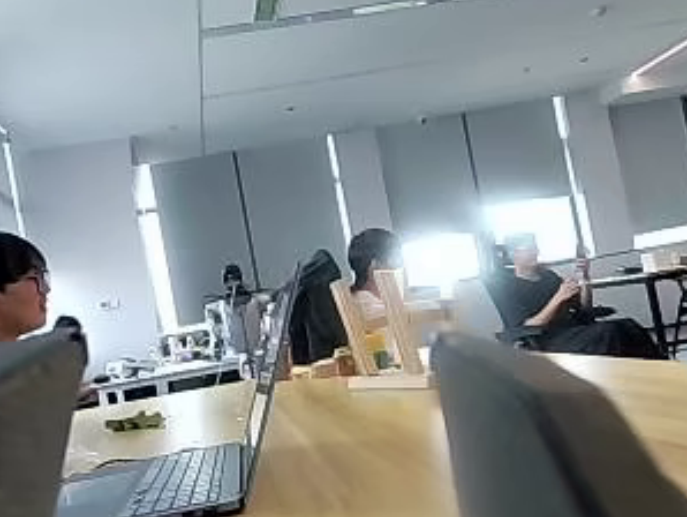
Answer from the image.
Question: How far off is the spot at (247, 506) from whoever took this picture (centimetres)? Reply in plain English.
Answer: Maybe 55.7 centimetres.

Question: How far off is the spot at (61, 446) from whoever took this picture (centimetres)? Reply in plain English.
Answer: Maybe 8.5 centimetres.

Question: How far off is the spot at (28, 319) from whoever took this picture (centimetres)? Reply in plain English.
Answer: Maybe 144.0 centimetres.

Question: How far off is the spot at (12, 354) from whoever took this picture (centimetres)? Reply in plain English.
Answer: Maybe 7.5 centimetres.

